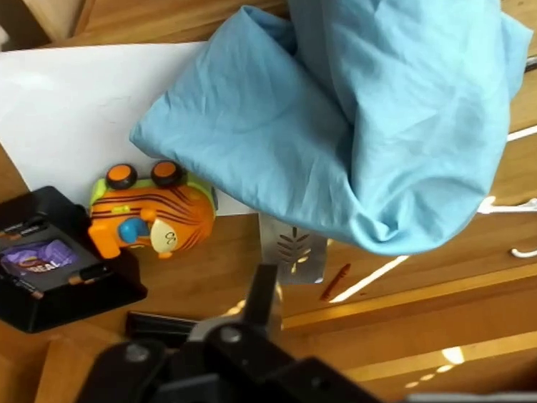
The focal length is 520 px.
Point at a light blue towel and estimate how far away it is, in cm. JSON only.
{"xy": [333, 112], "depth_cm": 36.6}
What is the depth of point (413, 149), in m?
0.332
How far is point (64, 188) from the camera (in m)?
0.533
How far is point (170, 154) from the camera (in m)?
0.391
